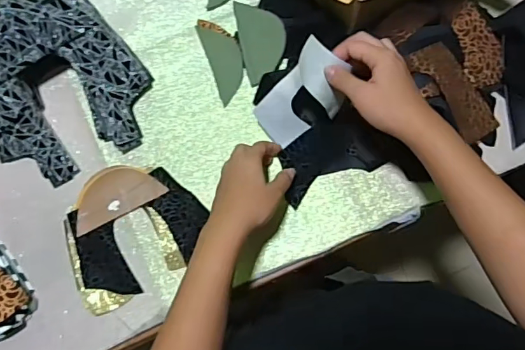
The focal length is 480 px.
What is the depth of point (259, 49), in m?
0.59
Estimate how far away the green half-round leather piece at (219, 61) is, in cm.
60.0
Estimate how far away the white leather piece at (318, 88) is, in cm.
51.1
